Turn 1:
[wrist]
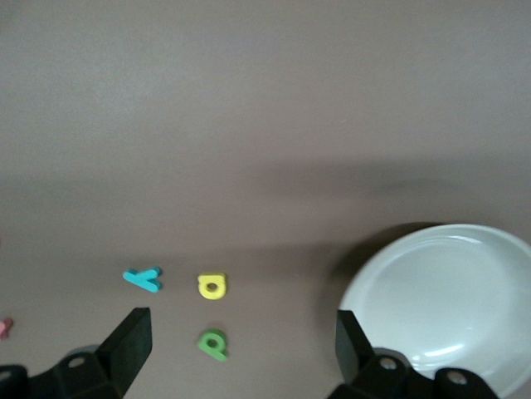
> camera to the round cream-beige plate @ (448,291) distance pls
The camera is 12.0 inches from the round cream-beige plate @ (448,291).
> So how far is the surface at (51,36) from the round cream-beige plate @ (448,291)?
16.5 inches or so.
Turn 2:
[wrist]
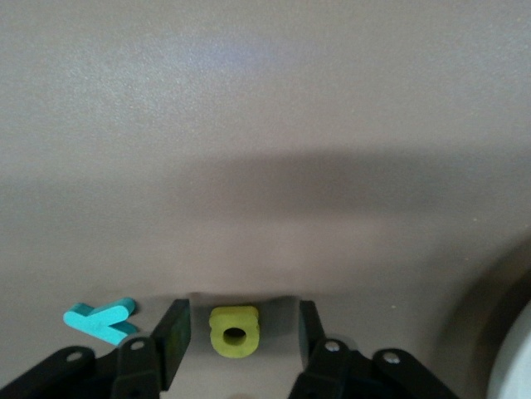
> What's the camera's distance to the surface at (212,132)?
Somewhere near 5.7 inches.
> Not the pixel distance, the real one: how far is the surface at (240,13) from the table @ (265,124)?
About 1.9 inches apart.
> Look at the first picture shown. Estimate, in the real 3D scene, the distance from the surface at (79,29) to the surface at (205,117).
That's roughly 4.9 inches.
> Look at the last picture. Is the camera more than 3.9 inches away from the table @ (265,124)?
yes
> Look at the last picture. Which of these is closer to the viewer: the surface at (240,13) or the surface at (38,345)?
That's the surface at (240,13).
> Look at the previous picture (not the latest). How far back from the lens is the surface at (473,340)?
Roughly 12.5 inches from the viewpoint.
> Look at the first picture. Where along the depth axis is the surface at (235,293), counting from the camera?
12.3 inches or so.
